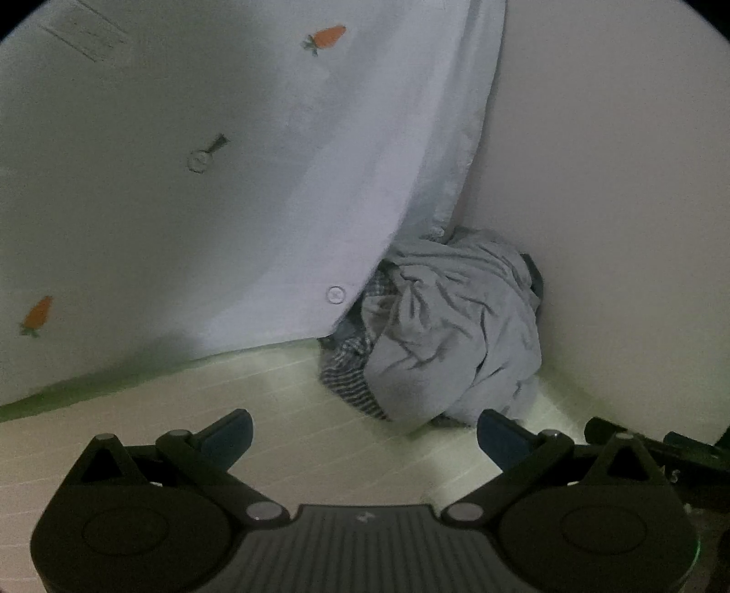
Query: Tell me the distance from the viewpoint to the spot at column 407, row 165. A rough figure will do.
Result: about 493 mm
Query: Camera-to-spot at column 162, row 273 range? A rough figure will do.
Result: about 361 mm
Query: Length of the straight line joining the spot at column 390, row 306 and the spot at column 518, row 170? A rough figure will do.
Result: about 386 mm
Query: For this image, determine the depth of the spot at column 325, row 158. A rough figure will do.
Result: about 431 mm
Query: For this image, determine the depth of the spot at column 361, row 482. A rough figure will do.
Result: about 370 mm
Query: How far apart, point to point, are the spot at column 361, row 482 and the spot at column 325, row 158? A rough figure will do.
Result: about 425 mm
